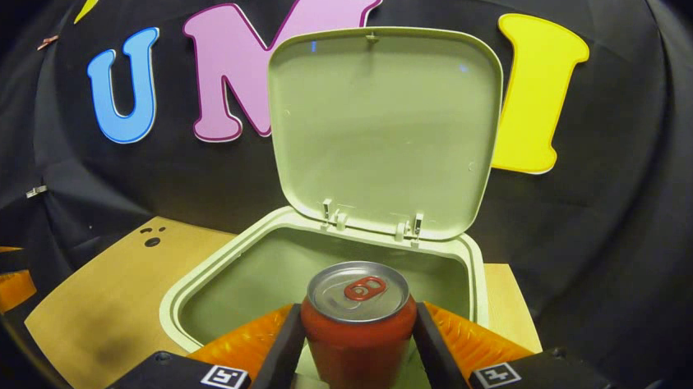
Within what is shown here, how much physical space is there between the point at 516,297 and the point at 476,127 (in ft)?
1.651

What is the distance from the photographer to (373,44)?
17.3 cm

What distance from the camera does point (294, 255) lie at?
30.7 cm

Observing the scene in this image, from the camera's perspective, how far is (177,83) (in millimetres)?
392

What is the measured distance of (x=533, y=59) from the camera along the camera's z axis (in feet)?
0.835

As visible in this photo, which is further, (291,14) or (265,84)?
(265,84)

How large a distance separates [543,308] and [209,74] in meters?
1.029

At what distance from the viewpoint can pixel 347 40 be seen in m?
0.177

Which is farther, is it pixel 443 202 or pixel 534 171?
pixel 534 171

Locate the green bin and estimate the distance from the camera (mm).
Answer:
(217,280), 189 mm

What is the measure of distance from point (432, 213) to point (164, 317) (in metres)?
0.235

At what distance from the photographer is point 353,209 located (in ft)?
0.845

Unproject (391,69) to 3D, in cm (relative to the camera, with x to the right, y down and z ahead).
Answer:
(3.4, -11.0, 17.9)

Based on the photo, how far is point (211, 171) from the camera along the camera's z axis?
1.691 ft

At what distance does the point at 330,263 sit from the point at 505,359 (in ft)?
0.852

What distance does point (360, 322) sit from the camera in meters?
0.106

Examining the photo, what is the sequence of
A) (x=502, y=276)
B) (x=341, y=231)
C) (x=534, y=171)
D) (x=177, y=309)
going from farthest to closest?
(x=502, y=276), (x=534, y=171), (x=341, y=231), (x=177, y=309)

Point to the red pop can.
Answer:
[358, 333]

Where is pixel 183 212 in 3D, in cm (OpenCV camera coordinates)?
(-47.1, 5.8, 65.1)
